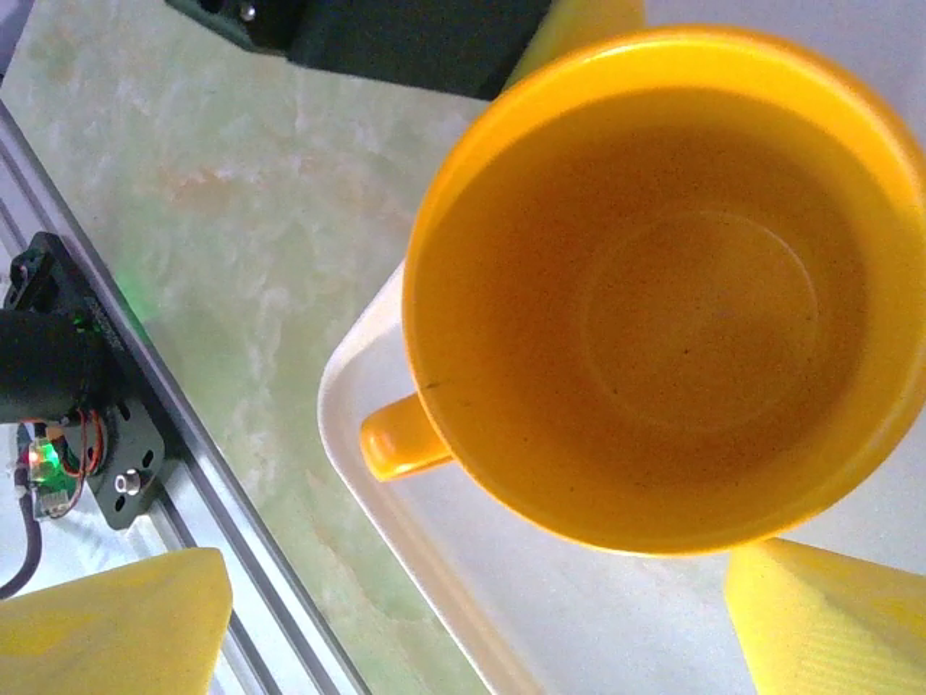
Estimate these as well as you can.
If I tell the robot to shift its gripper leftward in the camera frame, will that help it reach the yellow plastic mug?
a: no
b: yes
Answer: a
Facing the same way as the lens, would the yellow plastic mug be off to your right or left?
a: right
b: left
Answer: a
